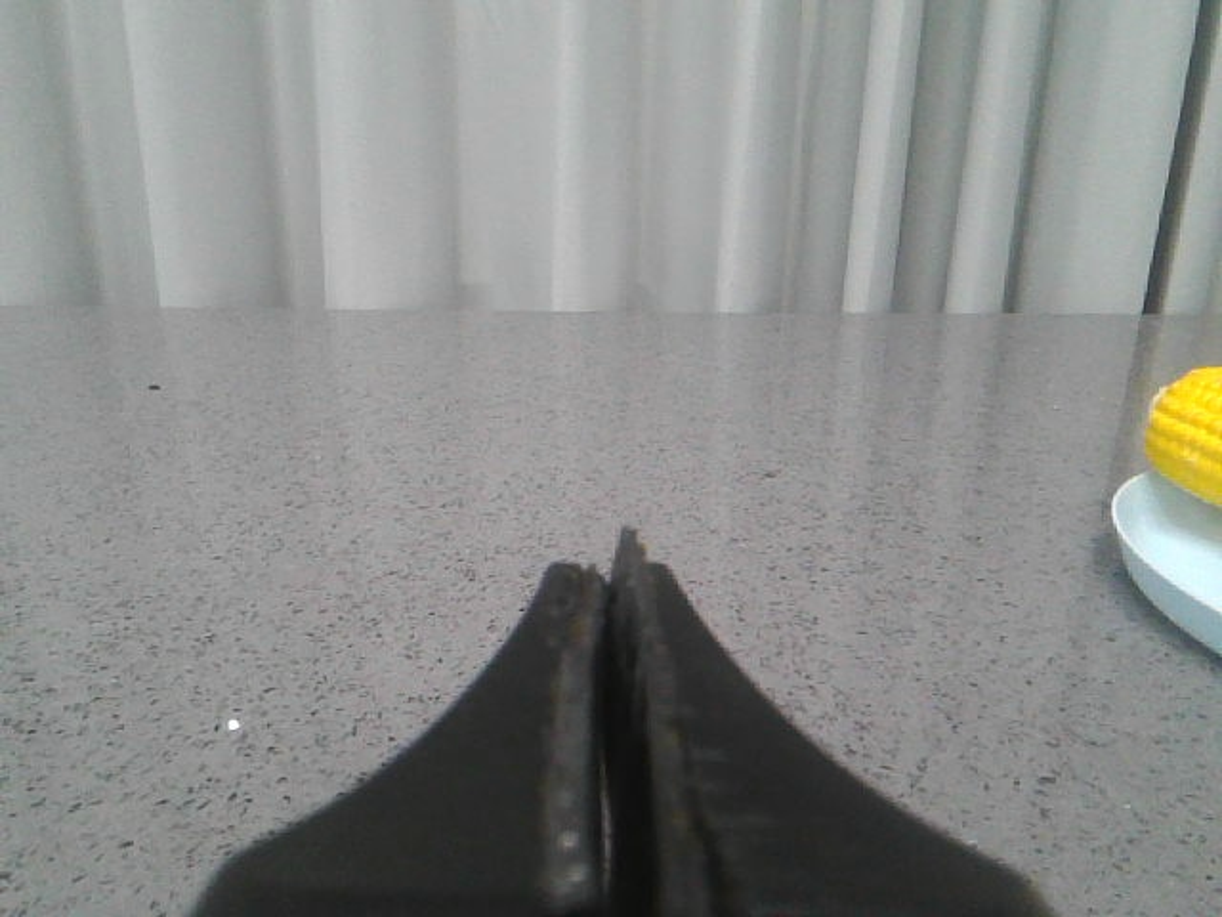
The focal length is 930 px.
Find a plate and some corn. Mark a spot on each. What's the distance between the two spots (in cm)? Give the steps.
Plate: at (1169, 530), depth ≈ 36.2 cm
Corn: at (1186, 411), depth ≈ 36.3 cm
Difference across the image ≈ 4.6 cm
Depth difference = 36.3 − 36.2 = 0.1 cm
Total distance = √(difference across the image² + depth difference²) = √(4.6² + 0.1²) = 4.6 cm
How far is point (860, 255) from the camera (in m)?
0.747
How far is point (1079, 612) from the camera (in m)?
0.316
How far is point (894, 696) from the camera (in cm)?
27.1
